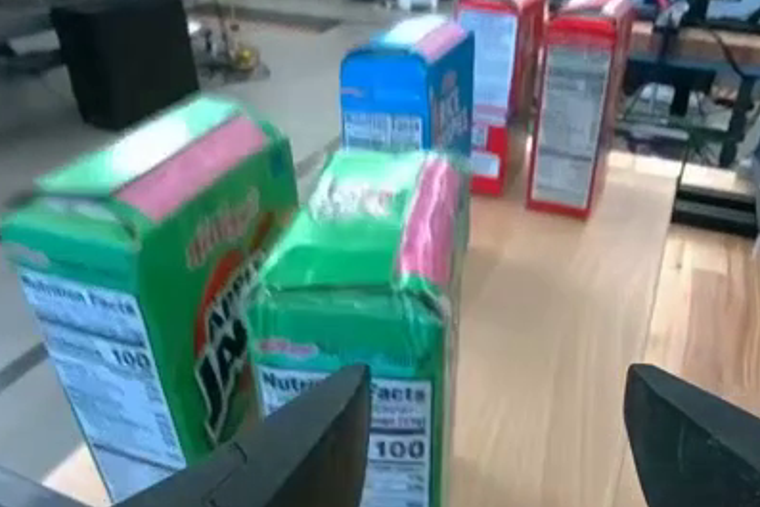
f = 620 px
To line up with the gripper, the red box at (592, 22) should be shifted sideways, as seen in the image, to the left.
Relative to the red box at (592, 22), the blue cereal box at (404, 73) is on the left in the image.
